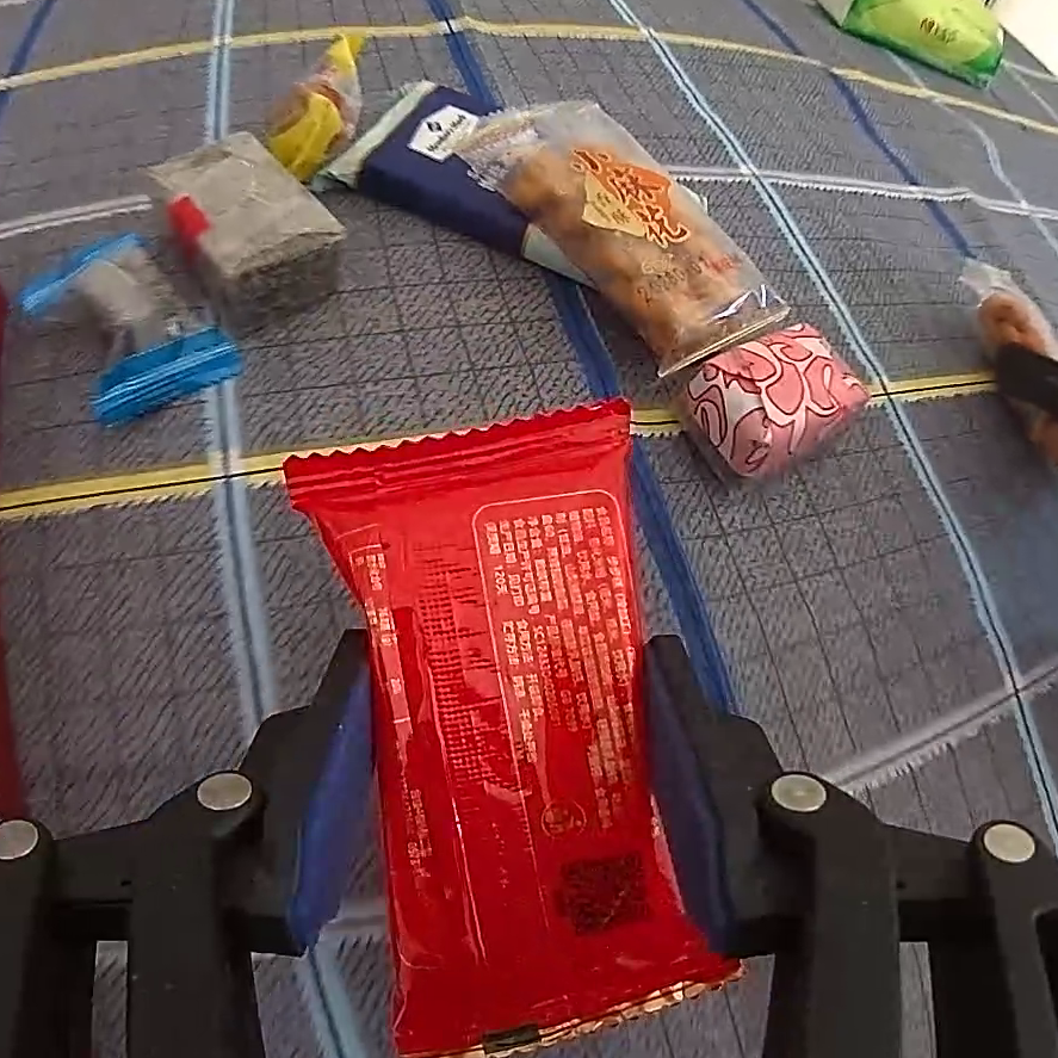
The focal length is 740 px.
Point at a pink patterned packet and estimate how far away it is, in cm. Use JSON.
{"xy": [771, 402], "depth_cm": 18.2}
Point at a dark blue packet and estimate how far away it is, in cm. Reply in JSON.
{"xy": [437, 164], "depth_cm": 22.1}
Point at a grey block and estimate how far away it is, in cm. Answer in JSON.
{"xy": [252, 229], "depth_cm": 18.0}
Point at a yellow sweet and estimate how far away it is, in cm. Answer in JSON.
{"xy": [317, 116], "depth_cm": 20.4}
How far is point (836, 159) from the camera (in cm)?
29.7
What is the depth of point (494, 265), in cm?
22.2
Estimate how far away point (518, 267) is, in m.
0.224
